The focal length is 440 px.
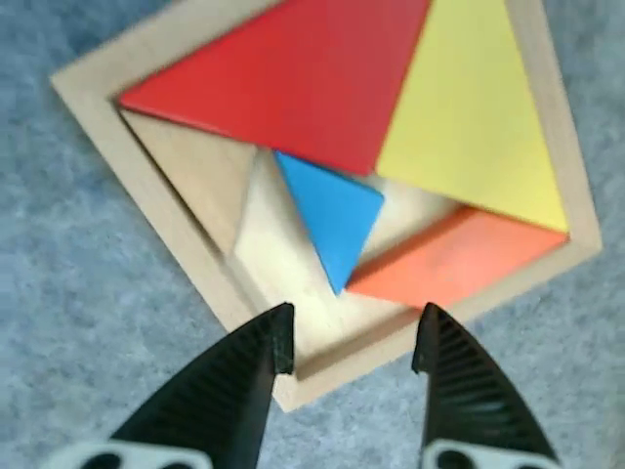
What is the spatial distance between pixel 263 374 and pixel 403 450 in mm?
102

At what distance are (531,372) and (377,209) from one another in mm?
96

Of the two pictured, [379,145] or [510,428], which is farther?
[379,145]

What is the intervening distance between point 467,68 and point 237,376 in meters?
0.098

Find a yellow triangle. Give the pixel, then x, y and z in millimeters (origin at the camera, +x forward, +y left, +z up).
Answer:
[469,117], at (124, -41, 33)

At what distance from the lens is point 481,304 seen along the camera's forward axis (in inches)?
5.85

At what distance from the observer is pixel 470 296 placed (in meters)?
0.146

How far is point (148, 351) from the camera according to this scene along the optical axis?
144 millimetres

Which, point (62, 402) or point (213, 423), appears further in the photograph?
point (62, 402)

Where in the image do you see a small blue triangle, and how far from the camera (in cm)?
(337,220), 12.9 cm

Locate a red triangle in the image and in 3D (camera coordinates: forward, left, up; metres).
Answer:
[293,78], at (0.113, 0.008, 0.040)

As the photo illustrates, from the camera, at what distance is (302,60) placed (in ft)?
0.368

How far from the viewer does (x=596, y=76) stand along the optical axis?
134mm

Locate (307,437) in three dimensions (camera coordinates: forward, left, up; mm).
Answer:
(166, 6, -76)

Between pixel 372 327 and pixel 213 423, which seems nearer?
pixel 213 423

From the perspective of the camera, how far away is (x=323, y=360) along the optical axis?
15.2cm

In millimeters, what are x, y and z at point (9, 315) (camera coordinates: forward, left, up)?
(133, 95, -24)

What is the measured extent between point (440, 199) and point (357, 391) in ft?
0.250

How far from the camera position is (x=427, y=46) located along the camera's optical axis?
0.116 meters

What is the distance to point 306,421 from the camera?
163 mm
